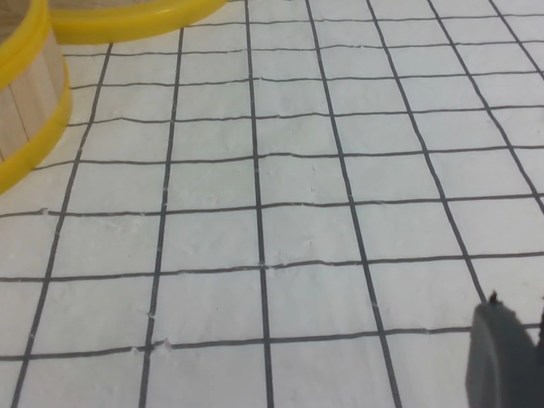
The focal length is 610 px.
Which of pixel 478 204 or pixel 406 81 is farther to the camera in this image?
pixel 406 81

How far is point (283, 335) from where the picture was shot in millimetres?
251

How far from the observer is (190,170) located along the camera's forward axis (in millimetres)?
329

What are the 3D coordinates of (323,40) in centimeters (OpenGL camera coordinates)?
(3.6, 11.5, -42.7)

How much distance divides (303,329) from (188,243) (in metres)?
0.073

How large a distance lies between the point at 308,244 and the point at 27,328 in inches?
4.98

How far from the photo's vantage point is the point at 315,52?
0.416 meters

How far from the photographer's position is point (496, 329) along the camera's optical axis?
98 mm

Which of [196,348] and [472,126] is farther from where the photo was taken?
[472,126]

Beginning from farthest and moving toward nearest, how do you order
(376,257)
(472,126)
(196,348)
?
(472,126)
(376,257)
(196,348)

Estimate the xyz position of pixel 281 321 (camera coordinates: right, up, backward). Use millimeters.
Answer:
(4, -49, -256)

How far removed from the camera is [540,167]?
32.4 cm

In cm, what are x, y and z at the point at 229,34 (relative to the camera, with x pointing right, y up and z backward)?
(-3.0, 12.1, -43.6)

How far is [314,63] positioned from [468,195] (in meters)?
0.149

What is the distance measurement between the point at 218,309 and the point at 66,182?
11.8 centimetres

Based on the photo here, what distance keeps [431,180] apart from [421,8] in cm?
19.9

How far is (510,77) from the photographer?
0.388 m

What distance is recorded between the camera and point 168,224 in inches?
11.80

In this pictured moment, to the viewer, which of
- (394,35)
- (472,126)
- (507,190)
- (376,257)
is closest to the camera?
(376,257)

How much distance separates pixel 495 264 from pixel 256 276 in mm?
109

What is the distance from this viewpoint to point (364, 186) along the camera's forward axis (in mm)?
317

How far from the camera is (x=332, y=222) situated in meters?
0.298
